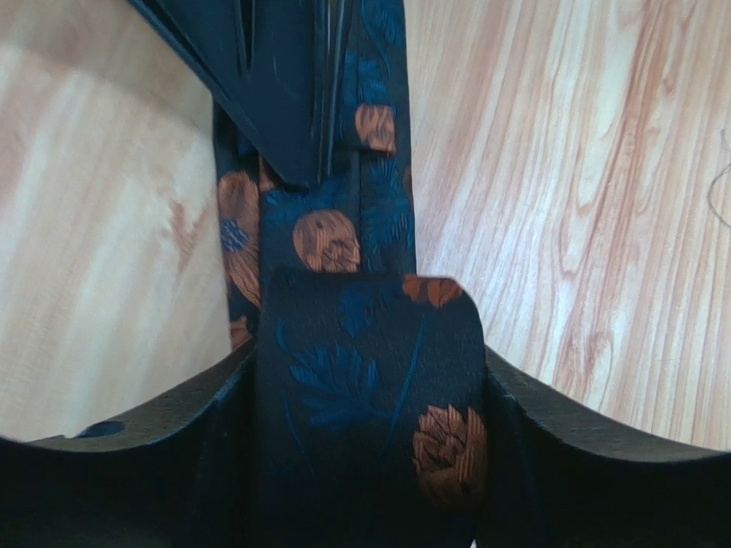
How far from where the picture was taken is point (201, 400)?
0.090m

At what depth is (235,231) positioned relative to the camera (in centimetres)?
16.1

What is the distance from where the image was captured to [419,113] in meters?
0.176

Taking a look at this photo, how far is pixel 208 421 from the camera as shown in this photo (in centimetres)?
8.3

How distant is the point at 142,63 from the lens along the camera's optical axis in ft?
0.553

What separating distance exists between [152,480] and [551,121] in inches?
6.79

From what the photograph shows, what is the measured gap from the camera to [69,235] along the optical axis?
0.159m

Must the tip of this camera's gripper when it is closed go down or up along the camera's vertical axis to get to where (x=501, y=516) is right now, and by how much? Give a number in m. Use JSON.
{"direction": "down", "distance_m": 0.026}

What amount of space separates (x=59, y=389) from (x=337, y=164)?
0.113 m

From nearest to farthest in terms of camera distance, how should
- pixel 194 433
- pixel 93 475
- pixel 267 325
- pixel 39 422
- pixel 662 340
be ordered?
pixel 93 475 < pixel 194 433 < pixel 267 325 < pixel 39 422 < pixel 662 340

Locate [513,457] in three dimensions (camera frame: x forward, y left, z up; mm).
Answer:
(87, -26, -33)

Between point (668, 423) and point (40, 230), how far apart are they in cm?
22.1

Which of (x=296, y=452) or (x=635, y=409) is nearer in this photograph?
(x=296, y=452)

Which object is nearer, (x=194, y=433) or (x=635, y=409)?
(x=194, y=433)

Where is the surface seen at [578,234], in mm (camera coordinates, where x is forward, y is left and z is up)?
(176, -76, 14)

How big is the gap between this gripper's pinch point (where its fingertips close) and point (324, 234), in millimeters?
37

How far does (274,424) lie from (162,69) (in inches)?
5.27

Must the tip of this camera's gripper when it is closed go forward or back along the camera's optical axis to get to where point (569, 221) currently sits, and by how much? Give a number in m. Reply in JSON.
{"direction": "forward", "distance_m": 0.027}

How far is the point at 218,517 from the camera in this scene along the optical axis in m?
0.089

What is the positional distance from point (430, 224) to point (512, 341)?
0.160ft

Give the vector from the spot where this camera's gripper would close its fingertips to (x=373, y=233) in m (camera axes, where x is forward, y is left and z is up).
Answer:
(0.014, -0.002, 0.034)

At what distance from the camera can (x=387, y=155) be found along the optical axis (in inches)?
6.58

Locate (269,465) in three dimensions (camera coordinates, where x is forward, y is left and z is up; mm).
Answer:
(94, 18, -37)

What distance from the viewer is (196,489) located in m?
0.077

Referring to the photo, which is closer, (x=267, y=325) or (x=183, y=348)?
(x=267, y=325)

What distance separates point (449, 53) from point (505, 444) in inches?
5.62

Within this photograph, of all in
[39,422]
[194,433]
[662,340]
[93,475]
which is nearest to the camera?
[93,475]
